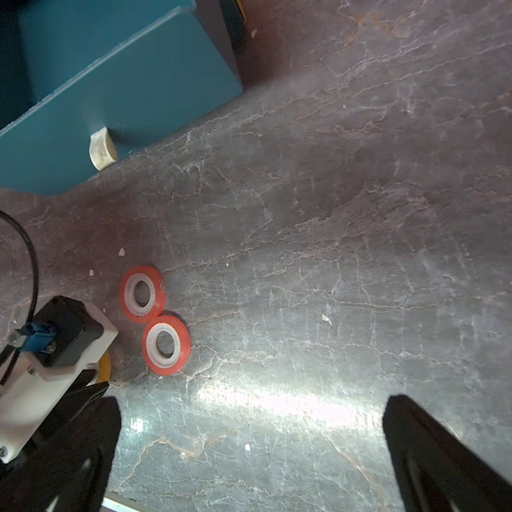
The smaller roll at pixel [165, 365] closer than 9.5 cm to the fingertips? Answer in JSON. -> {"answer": false}
